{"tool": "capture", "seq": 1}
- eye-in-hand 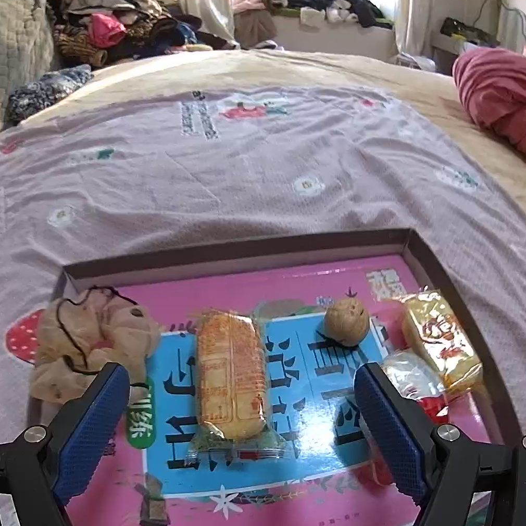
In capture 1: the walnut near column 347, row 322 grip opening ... 1.3in
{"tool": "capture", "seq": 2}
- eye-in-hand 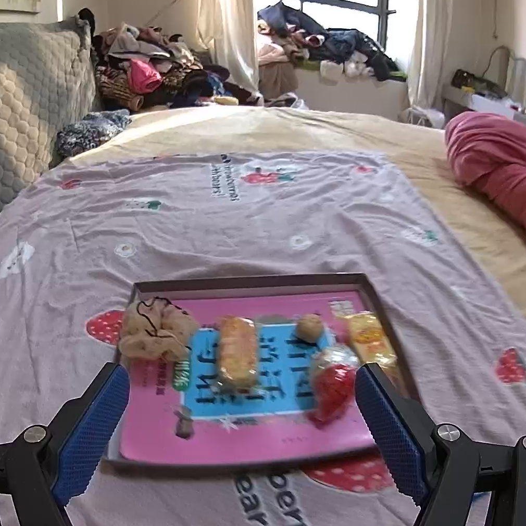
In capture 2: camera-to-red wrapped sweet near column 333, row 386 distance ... 10.8in
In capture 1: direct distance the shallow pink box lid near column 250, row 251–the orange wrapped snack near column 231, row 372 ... 4.3in
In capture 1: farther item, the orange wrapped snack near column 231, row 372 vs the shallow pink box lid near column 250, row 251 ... the shallow pink box lid
